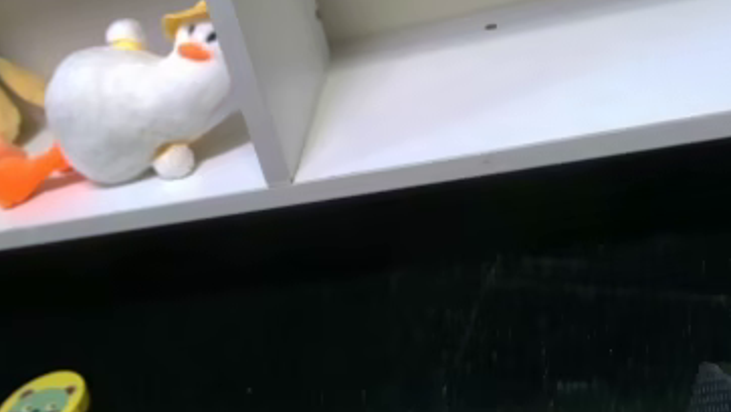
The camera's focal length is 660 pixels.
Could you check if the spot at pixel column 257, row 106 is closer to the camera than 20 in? yes
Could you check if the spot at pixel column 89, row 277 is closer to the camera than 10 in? no
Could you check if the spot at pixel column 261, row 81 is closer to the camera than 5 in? no
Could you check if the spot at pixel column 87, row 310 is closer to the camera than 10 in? no
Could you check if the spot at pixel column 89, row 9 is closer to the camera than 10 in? no
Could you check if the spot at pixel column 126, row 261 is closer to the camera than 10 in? no
